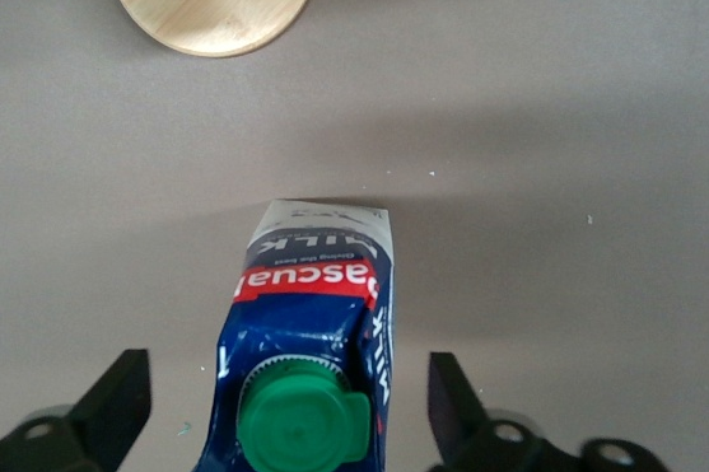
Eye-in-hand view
how much distance between gripper fingers and the round green cap @ (x=303, y=426)
I need it in cm. Roughly is fine. Digits only.
Answer:
4
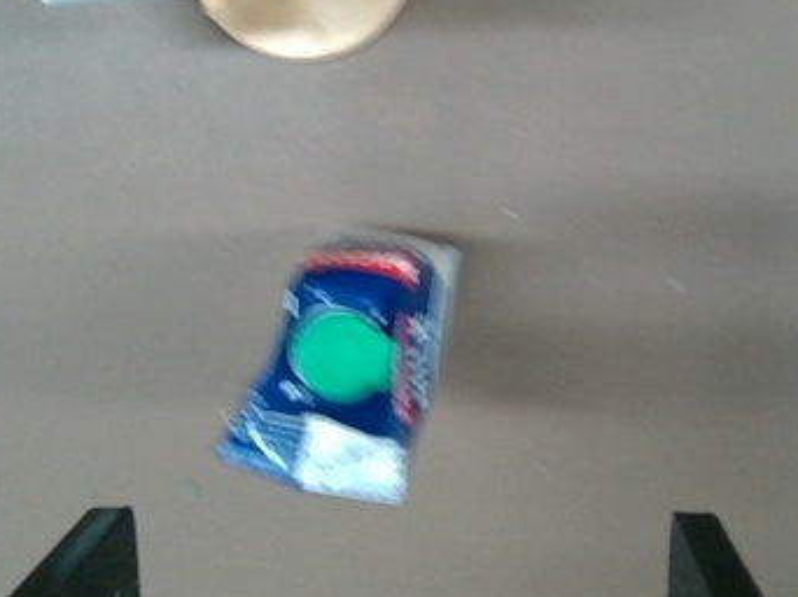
how much distance between gripper fingers and the round green cap @ (x=341, y=353)
I need it in cm. Roughly is fine. Digits only.
Answer:
17
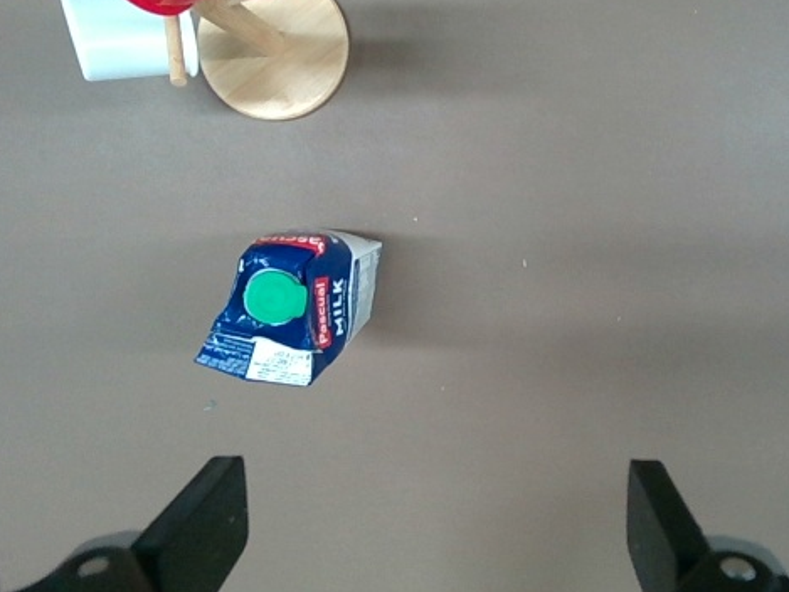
how much distance between gripper fingers and the round green cap @ (x=276, y=300)
I need it in cm. Roughly is fine. Digits only.
Answer:
24
